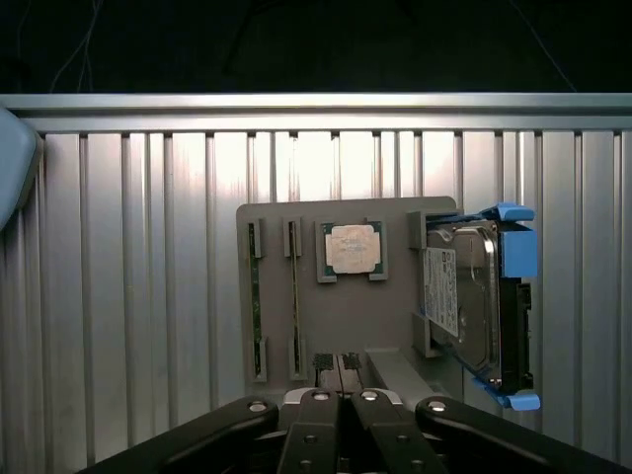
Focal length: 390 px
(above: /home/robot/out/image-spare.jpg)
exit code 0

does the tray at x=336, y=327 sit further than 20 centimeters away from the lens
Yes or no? yes
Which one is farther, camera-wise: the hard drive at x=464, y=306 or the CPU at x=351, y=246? the CPU
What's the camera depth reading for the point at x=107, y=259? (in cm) roughly 36.6 centimeters
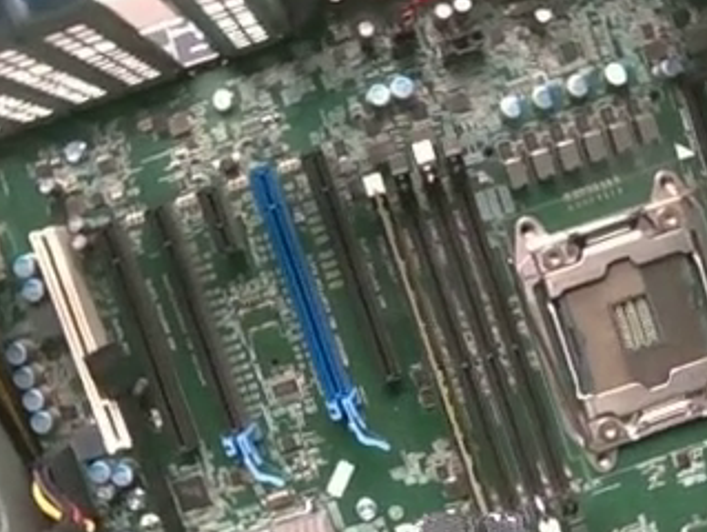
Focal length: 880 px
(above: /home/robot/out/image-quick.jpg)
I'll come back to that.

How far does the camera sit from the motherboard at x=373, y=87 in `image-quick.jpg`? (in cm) roughly 32.2 centimeters
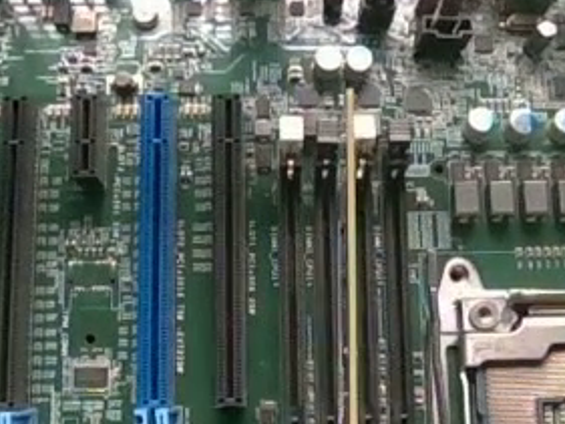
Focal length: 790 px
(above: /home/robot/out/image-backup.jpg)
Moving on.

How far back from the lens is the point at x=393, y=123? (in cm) roughly 22.5 centimeters
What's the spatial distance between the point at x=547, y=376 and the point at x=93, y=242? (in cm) roughly 13.7 centimeters
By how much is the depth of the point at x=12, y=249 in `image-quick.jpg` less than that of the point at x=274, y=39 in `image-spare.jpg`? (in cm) 80.0 centimeters
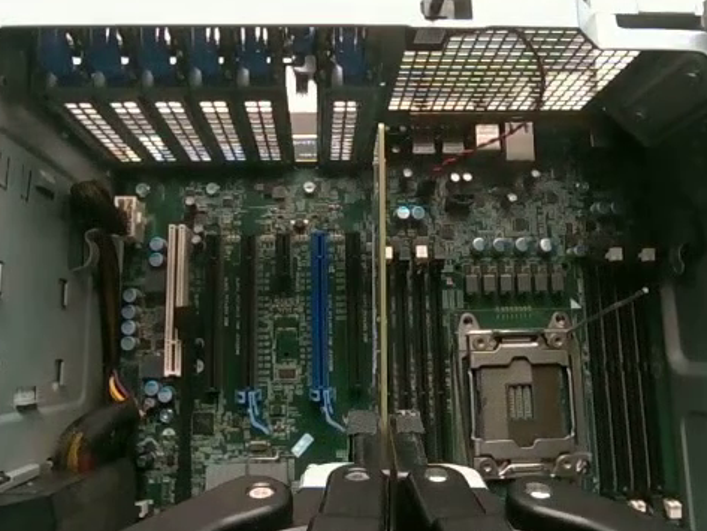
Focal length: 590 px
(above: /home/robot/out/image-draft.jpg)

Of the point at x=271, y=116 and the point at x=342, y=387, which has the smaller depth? the point at x=271, y=116
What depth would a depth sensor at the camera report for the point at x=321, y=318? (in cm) roughly 34.2 centimeters
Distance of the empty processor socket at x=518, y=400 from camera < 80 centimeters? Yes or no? yes
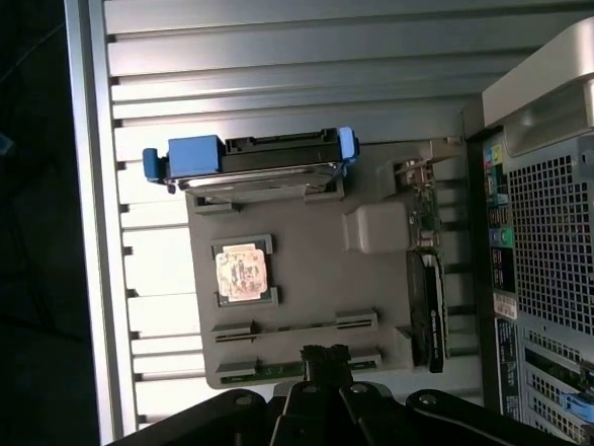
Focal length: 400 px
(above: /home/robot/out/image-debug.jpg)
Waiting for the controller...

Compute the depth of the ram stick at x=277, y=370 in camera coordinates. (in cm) roughly 34.9 centimeters
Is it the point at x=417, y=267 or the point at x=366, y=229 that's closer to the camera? the point at x=366, y=229
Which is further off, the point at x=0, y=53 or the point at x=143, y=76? the point at x=0, y=53
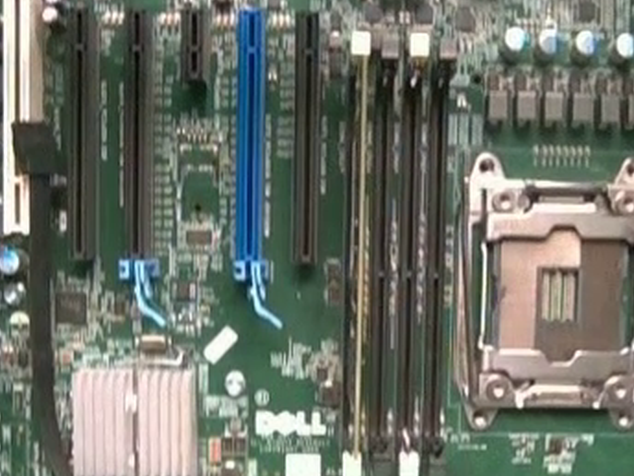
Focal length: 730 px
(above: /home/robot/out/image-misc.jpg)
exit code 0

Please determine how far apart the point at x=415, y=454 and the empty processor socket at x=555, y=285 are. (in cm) roughly 8.2 centimeters
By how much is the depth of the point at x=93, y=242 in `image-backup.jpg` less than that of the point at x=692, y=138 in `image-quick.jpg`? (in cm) 9.2 centimeters
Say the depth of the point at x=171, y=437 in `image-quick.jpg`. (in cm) roughly 33.1 centimeters
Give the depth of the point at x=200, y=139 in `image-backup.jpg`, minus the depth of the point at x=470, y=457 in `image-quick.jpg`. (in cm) -9.1 centimeters
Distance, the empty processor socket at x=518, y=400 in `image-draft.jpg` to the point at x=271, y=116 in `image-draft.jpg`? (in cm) roughly 21.1 centimeters
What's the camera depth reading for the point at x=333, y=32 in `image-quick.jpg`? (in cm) roughly 32.9 centimeters
